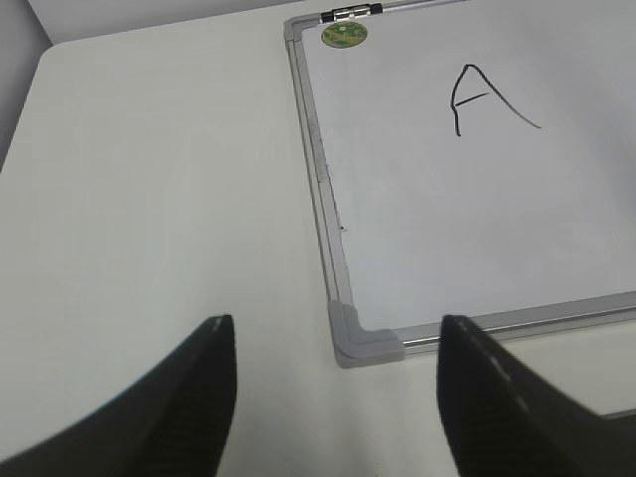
**Question:** How far into the scene is pixel [144, 80], counting from the camera?
**Answer:** 579 millimeters

**Question:** Say which is nearer to the lens: pixel [93, 331] or pixel [435, 87].
**Answer:** pixel [93, 331]

**Question:** Taking 60 millimeters as the threshold, is pixel [451, 343] beyond it from the camera?
**Answer:** yes

**Question:** Estimate the real-world distance between pixel [435, 87] and pixel [166, 407].
**Answer:** 490 millimeters

**Question:** Give me the depth of pixel [166, 407].
**Answer:** 80 millimeters

**Question:** What distance is pixel [593, 299] from the camera at?
**Answer:** 353 millimeters

**Question:** How far away does pixel [78, 108] sit from the point where this was shot?
**Answer:** 559 millimeters

